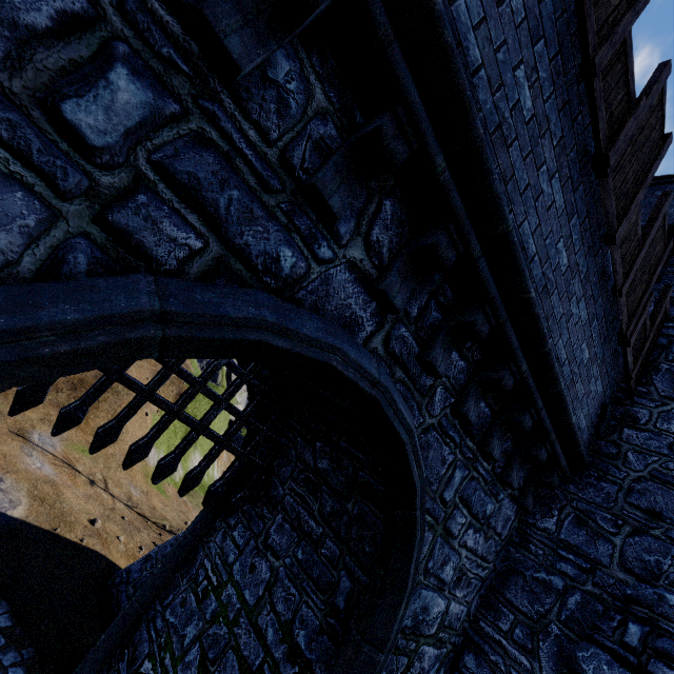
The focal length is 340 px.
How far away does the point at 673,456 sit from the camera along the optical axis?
5.43m

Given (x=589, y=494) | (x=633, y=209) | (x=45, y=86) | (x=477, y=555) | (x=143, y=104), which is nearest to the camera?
(x=45, y=86)

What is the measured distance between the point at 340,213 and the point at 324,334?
884mm

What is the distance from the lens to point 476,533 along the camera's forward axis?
5.05 metres

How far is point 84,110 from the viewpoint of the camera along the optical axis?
167cm

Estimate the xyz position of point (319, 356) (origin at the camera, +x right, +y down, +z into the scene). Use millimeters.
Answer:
(-128, 144, 2482)

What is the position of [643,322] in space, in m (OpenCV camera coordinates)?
(5.31, -0.25, 5.83)

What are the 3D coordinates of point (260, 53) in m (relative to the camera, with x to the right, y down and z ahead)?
(-0.45, -1.65, 1.96)

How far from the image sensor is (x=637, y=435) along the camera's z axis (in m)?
5.87

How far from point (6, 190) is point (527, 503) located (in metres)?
7.03

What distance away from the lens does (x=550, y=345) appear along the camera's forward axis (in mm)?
4098

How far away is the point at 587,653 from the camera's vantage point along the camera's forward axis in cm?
452

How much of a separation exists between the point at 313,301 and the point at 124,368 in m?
3.34

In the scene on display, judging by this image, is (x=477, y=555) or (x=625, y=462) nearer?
(x=477, y=555)

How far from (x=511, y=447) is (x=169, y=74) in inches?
232

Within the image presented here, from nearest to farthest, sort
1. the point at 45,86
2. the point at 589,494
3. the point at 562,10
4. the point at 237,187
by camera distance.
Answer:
the point at 45,86
the point at 237,187
the point at 562,10
the point at 589,494

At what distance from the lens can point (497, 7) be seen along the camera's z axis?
102 inches

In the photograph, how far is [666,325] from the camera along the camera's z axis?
6762 millimetres

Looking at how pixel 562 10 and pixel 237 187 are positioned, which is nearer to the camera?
pixel 237 187

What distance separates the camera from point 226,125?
2.06 m

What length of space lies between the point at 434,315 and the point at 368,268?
3.50 feet

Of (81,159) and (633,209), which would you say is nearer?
(81,159)

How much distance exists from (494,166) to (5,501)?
42.3 ft
